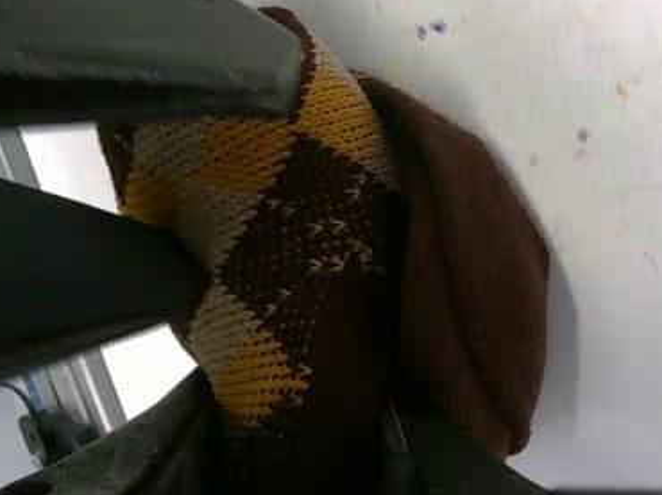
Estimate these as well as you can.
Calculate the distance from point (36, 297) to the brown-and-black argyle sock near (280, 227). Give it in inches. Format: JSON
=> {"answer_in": 1.5}
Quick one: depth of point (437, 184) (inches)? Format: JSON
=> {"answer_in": 4.5}
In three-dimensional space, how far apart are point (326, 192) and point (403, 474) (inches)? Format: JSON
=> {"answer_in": 1.8}
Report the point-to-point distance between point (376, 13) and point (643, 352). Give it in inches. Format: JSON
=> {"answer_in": 3.1}
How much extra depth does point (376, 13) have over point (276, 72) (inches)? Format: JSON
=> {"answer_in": 1.9}
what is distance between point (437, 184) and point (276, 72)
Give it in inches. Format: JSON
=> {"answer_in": 1.6}
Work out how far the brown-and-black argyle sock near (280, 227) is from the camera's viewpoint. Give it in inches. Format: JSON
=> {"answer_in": 4.2}
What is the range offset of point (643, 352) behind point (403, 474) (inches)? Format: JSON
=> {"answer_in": 1.5}
